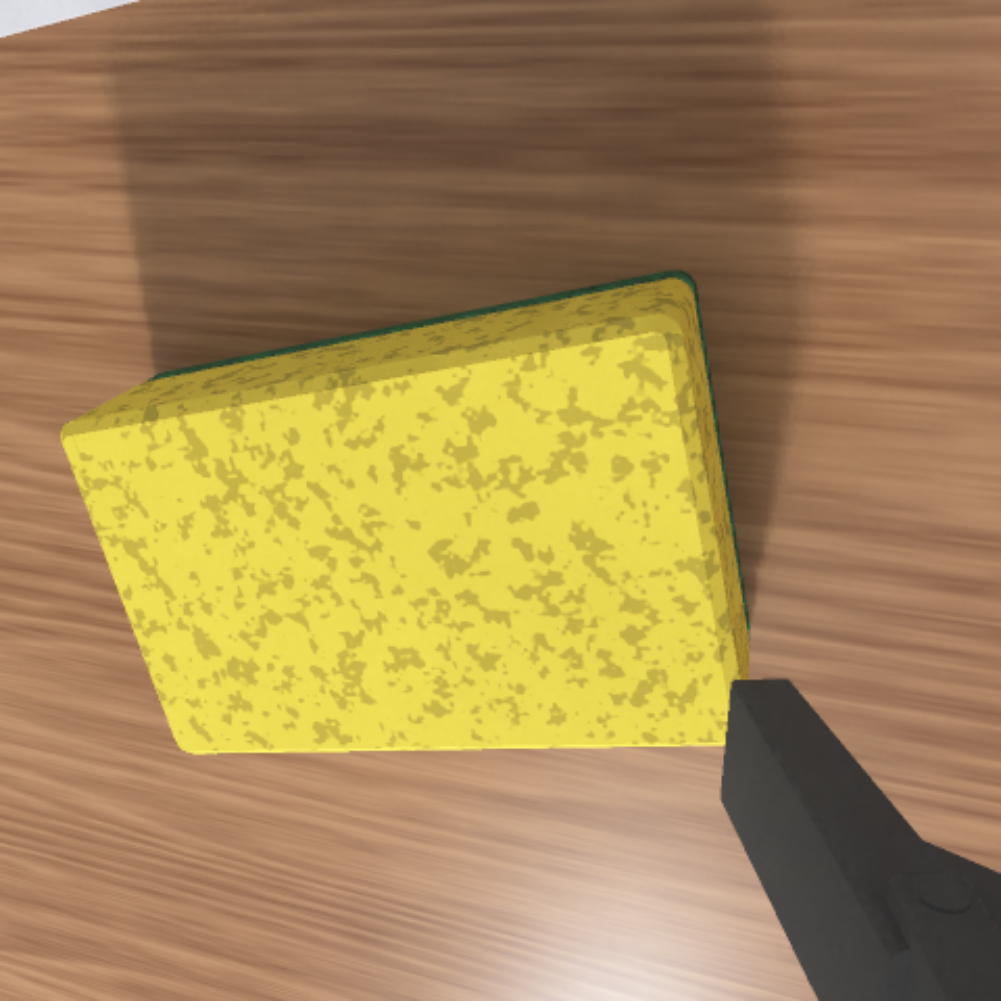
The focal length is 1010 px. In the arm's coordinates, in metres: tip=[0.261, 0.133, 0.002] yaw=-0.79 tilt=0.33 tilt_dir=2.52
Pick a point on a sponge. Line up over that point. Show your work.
Sponge: at (434, 532)
Where the gripper would land: (425, 610)
Error right in the image ≈ 0.002 m
Error up in the image ≈ 0.013 m
Image right, in the arm's axes = (cos(yaw), sin(yaw)) = (cos(-0.79), sin(-0.79)) = (0.704, -0.710)
Image up, in the arm's axes = (-sin(yaw), cos(yaw)) = (0.710, 0.704)
Move = error right × image right + error up × image up = 0.002 × (0.704, -0.710) + 0.013 × (0.710, 0.704) = (0.011, 0.008) m
Goal = tip + move = (0.261, 0.133) + (0.011, 0.008) = (0.272, 0.141) m
Length of the move = √(0.011² + 0.008²) = 0.014 m
Lined up already (within 0.02 m)? 0.014 < 0.02, so yes
